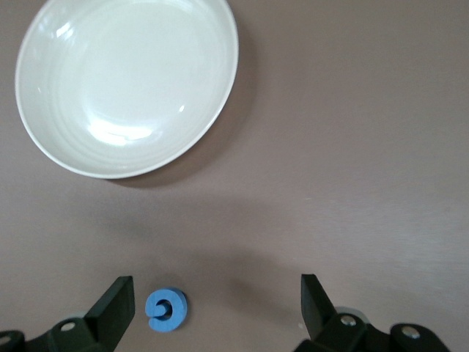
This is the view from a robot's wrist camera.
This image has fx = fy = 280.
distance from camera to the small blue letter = 223mm.
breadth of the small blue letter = 34mm.
